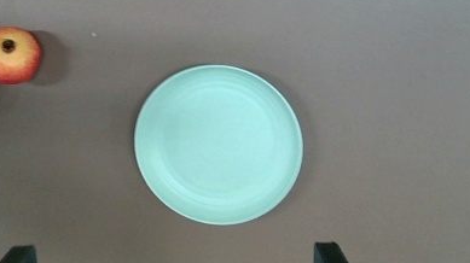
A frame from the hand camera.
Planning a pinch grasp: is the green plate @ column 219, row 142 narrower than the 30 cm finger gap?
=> yes
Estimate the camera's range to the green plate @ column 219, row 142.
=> roughly 64.4 cm
